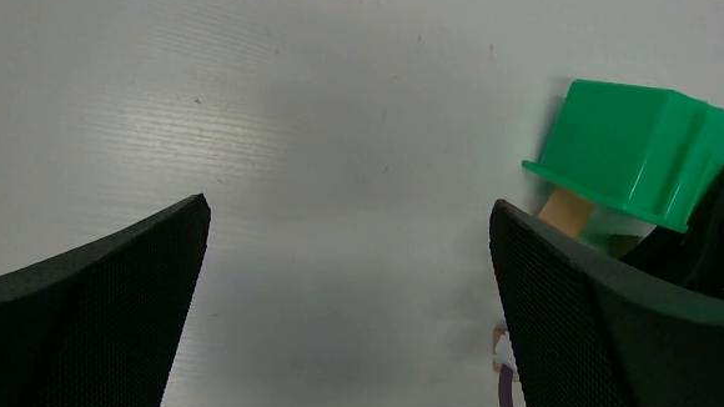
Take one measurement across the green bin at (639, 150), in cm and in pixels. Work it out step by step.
Physical size ≈ 7.9 cm
Edge pixels: (634, 215), (678, 93)
Size in the image = √((678 − 634)² + (215 − 93)²) = 130 px
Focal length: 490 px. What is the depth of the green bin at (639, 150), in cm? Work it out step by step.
Distance = focal length × physical size ÷ size in the image = 490 × 7.9 ÷ 130 = 29.8 cm
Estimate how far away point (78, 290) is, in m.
0.084
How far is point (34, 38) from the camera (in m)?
0.307
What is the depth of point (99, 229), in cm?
30.4
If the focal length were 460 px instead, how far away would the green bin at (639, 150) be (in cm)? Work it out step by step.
Distance = focal length × physical size ÷ size in the image = 460 × 7.9 ÷ 130 = 28.0 cm
